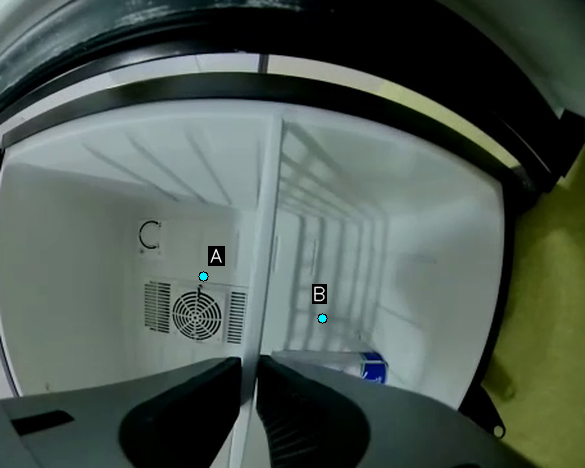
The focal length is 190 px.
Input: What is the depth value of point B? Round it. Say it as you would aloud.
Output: Eleven inches.
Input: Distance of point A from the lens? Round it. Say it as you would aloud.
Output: Eleven inches.
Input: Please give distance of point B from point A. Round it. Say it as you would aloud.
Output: Eight inches.
